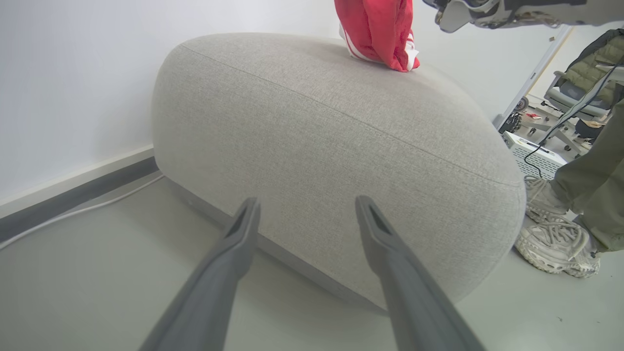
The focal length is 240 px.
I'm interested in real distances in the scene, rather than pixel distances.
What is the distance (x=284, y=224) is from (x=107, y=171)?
42.1 centimetres

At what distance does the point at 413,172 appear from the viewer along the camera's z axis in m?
0.26

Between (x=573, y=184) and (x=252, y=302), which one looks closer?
(x=252, y=302)

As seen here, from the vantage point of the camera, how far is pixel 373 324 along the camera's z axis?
1.439 ft

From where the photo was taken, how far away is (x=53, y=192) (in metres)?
0.40

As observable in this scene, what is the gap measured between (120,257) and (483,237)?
540 millimetres

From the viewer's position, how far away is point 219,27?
55.3 centimetres

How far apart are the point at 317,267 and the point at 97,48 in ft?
1.63

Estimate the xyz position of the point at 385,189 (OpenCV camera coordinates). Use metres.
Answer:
(0.079, 0.004, 0.265)

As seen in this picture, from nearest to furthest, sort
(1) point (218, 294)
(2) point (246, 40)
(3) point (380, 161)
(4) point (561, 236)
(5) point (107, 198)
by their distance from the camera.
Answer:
(1) point (218, 294) → (3) point (380, 161) → (2) point (246, 40) → (5) point (107, 198) → (4) point (561, 236)

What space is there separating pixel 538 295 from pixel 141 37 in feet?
3.56

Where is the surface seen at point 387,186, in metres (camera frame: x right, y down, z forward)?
(0.081, 0.000, 0.264)

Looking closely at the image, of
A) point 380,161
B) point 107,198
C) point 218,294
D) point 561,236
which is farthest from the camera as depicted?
point 561,236

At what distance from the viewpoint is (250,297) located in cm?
41.1

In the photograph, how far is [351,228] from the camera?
29.8 cm

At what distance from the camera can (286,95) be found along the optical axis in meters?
0.29

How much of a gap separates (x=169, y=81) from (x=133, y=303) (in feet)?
1.10

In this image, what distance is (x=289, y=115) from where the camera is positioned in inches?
11.24

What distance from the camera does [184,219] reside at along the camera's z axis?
503 millimetres

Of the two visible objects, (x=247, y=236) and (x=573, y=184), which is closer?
(x=247, y=236)

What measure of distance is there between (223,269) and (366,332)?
44.2 cm

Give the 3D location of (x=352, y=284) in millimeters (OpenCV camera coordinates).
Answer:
(53, 138, 334)

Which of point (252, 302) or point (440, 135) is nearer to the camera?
point (440, 135)
